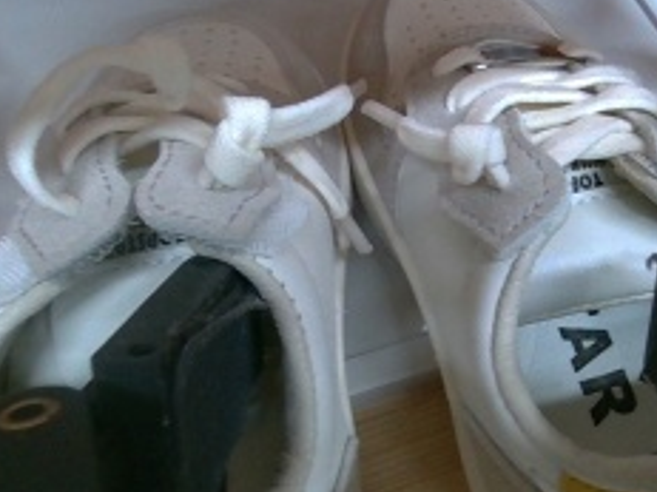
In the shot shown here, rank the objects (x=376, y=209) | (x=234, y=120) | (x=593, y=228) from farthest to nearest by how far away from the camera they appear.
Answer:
(x=376, y=209), (x=593, y=228), (x=234, y=120)

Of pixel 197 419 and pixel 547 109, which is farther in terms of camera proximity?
pixel 547 109

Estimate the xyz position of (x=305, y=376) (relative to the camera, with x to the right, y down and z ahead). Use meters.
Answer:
(-0.003, 0.018, 0.086)

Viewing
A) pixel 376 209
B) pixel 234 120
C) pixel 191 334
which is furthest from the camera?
pixel 376 209

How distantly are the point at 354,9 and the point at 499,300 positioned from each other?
0.145 metres

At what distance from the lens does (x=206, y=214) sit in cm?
9.4

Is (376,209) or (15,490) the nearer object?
(15,490)

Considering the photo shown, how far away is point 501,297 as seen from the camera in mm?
94

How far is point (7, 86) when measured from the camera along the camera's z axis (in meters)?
0.197

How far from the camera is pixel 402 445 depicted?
0.153m

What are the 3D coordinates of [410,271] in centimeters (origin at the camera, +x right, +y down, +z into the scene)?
(1.7, 0.5, 12.7)

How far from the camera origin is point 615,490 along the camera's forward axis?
0.081 meters

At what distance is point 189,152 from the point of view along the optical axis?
0.102 meters

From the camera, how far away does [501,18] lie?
16.4 centimetres

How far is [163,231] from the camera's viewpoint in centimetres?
9.5

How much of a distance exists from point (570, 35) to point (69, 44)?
0.163 m

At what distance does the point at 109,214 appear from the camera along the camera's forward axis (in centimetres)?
9.7

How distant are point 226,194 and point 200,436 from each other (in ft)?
0.124

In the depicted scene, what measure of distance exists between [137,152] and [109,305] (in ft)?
0.083

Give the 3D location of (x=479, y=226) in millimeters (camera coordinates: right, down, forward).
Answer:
(25, -3, 101)

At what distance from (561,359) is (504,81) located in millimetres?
57

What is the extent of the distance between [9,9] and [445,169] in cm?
16.8

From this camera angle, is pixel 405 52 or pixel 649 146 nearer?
pixel 649 146
